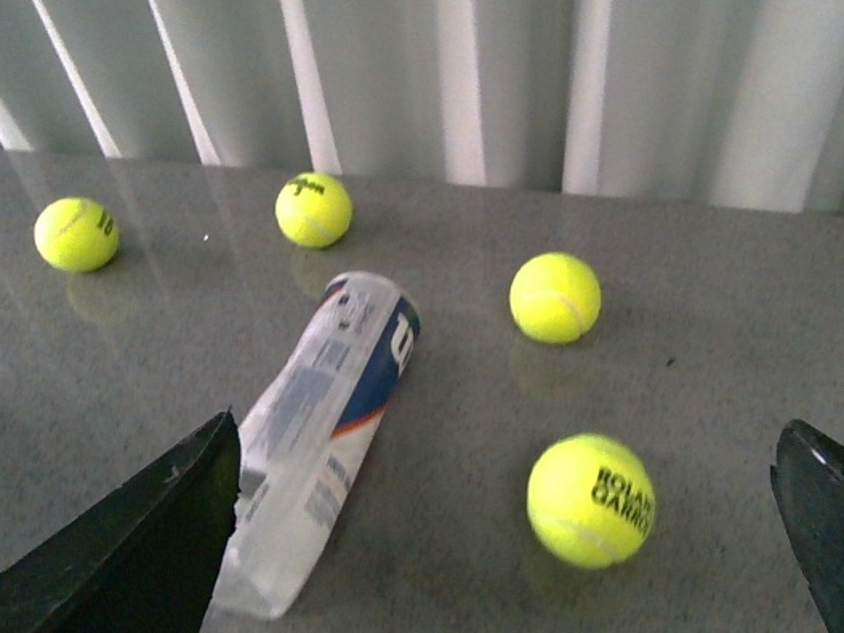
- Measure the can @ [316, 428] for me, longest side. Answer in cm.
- 22.1 centimetres
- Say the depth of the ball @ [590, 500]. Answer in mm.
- 307 millimetres
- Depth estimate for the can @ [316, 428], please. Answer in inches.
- 14.0 inches
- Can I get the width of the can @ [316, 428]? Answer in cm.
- 7.3 centimetres
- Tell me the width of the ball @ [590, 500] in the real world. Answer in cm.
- 6.7 centimetres
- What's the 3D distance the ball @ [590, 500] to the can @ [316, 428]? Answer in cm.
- 15.2 centimetres
